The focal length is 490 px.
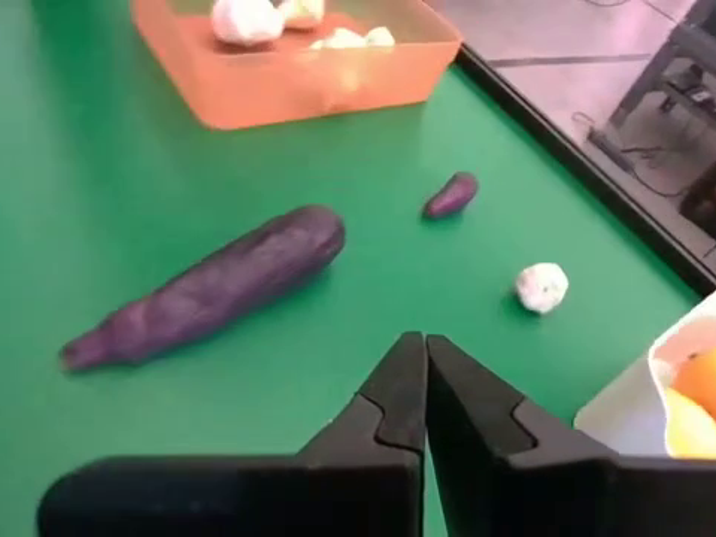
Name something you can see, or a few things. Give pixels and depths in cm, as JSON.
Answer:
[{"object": "long purple eggplant", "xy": [209, 284], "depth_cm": 24.9}]

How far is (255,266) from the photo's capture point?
0.856ft

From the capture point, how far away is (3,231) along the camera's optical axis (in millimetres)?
276

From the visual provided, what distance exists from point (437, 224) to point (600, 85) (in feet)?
9.491

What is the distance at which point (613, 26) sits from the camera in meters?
3.230

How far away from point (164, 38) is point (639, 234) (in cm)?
44.1

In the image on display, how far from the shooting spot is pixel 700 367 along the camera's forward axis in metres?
0.288

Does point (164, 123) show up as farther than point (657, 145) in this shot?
No

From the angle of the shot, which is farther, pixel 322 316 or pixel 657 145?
pixel 657 145

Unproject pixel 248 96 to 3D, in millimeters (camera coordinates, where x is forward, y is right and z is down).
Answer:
(365, -81, -129)

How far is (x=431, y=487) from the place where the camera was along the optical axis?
0.805ft

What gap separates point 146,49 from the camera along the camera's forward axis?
0.418 metres

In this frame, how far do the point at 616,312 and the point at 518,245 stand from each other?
0.301ft

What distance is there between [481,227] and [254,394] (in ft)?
0.738

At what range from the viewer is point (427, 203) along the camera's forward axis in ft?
1.223

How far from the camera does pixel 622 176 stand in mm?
2181

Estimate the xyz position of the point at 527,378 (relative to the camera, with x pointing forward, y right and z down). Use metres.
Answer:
(0.304, 0.109, 0.070)

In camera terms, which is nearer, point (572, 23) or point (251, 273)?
point (251, 273)
